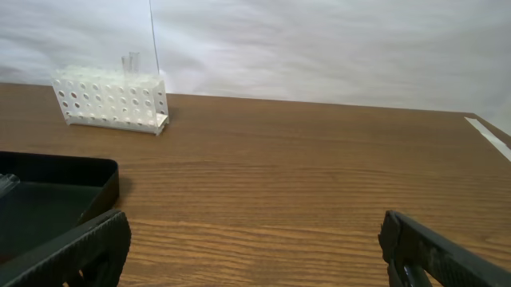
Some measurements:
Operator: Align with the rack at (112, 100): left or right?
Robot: left
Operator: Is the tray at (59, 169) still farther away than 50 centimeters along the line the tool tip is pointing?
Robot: nope
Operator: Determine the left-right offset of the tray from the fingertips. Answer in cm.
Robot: 25.4 centimeters to the left
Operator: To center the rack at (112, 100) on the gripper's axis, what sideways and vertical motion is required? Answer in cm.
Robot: 24.8 centimeters to the left, 6.8 centimeters down
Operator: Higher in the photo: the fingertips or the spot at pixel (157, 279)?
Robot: the fingertips
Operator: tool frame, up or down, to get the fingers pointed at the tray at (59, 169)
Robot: down
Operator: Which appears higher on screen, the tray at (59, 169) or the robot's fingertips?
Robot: the tray at (59, 169)
